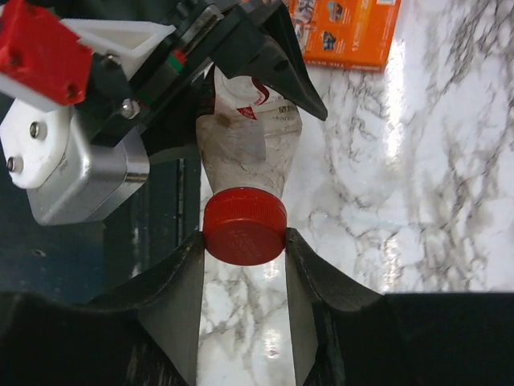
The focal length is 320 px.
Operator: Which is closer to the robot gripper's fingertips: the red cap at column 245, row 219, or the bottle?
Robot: The red cap.
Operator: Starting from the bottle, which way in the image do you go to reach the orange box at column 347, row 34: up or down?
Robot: Up.
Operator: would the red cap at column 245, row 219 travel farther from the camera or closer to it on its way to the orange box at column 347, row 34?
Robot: Farther.
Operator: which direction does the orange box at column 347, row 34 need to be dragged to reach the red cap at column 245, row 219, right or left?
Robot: Left.
